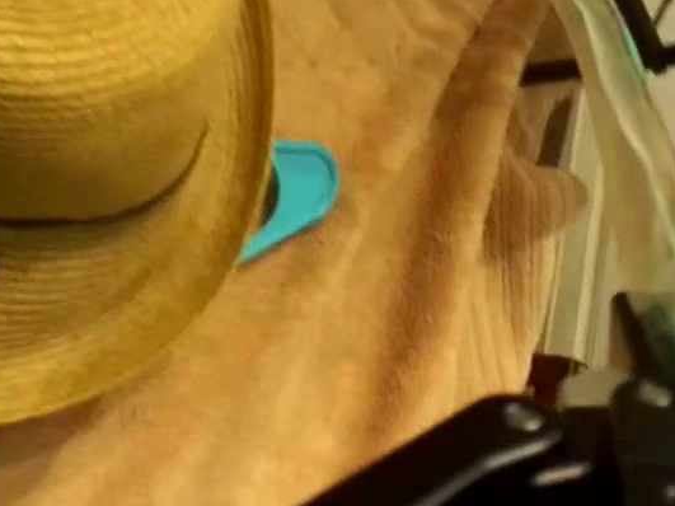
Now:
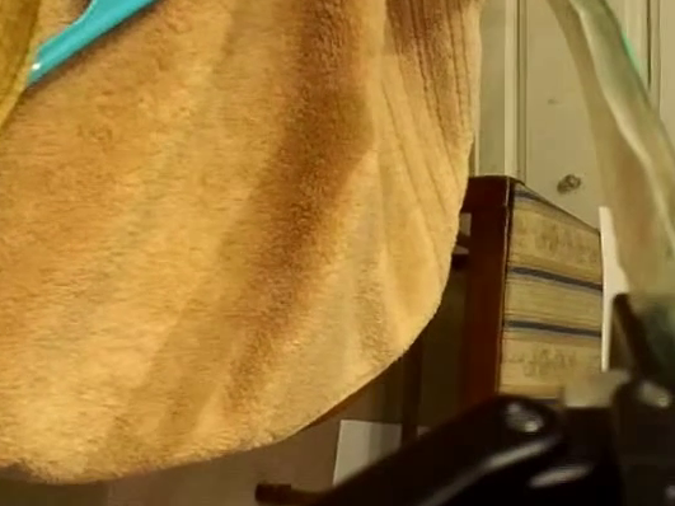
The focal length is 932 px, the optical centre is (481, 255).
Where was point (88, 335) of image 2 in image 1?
[219, 466]
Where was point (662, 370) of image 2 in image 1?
on the gripper
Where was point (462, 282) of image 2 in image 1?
hidden
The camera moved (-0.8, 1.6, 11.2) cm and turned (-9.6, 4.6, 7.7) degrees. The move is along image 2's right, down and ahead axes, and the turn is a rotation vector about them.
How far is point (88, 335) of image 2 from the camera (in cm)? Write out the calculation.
Match in image 1: (219, 466)
Lens distortion: small
Without the rotation = (219, 466) rotated by (9.6, -4.6, -7.7) degrees = (165, 348)
Parallax in x = 165 - 88 = 77 px
Pixels from centre = 165 - 481 = -316 px
Depth = (focal length * move right - pixels from centre * move ahead) / parallax = (932 * (-0.8) - (-316) * 11.2) / 77 = (-745.6 - (-3539.2)) / 77 = 2793.6 / 77 = 36.3 cm
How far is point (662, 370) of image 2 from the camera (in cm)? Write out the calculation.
Match in image 1: it moves with the camera, so can't triangulate
Depth by eye ~ 13.8 cm
